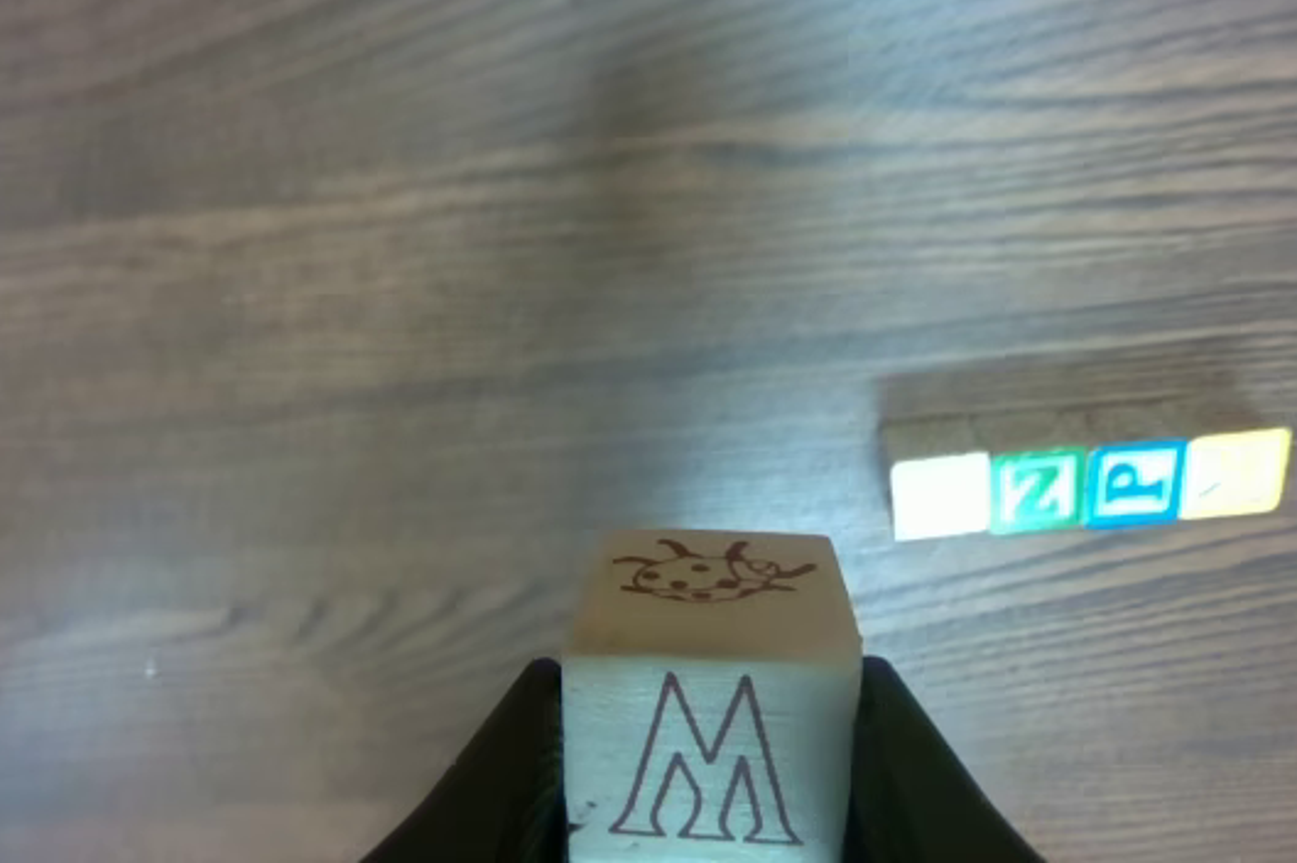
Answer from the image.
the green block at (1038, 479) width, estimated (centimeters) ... 2.8
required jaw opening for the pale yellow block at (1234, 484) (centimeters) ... 3.1
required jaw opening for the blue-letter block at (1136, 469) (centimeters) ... 2.9
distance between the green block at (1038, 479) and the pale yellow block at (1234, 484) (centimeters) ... 6.2
